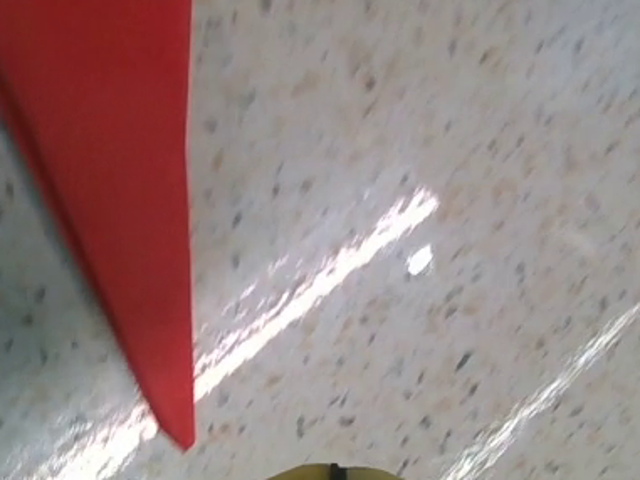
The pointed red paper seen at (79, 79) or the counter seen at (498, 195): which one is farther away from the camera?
the counter
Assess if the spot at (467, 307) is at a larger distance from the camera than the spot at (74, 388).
yes
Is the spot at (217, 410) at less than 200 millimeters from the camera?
yes
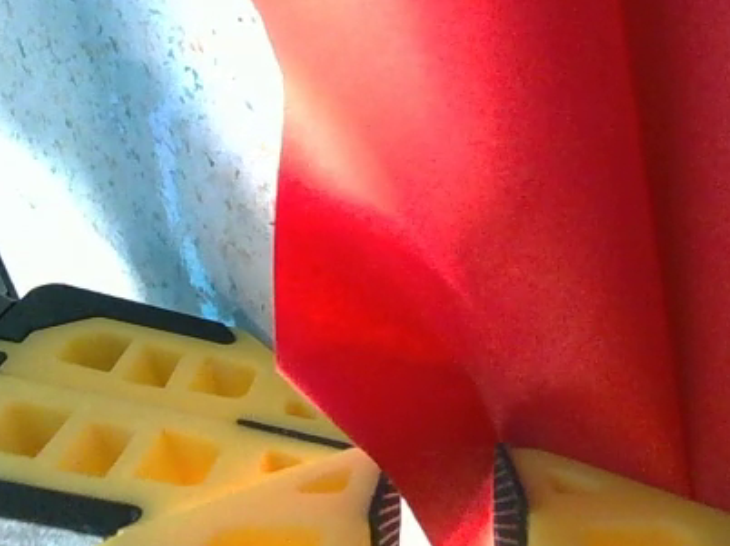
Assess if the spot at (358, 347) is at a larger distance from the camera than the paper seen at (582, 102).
yes
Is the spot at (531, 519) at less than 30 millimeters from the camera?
no
